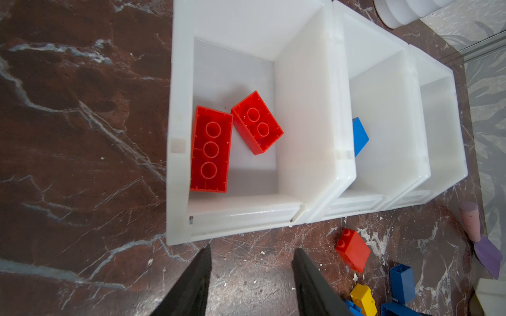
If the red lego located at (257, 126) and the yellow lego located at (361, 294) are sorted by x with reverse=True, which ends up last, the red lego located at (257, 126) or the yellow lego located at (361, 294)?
the red lego
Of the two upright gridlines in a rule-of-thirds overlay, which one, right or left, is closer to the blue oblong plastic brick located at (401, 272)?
right
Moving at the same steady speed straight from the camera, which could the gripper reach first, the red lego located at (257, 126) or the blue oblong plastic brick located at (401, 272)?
the red lego
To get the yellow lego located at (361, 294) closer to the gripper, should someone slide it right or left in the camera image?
left
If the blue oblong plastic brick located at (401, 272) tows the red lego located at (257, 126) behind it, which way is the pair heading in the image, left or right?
right
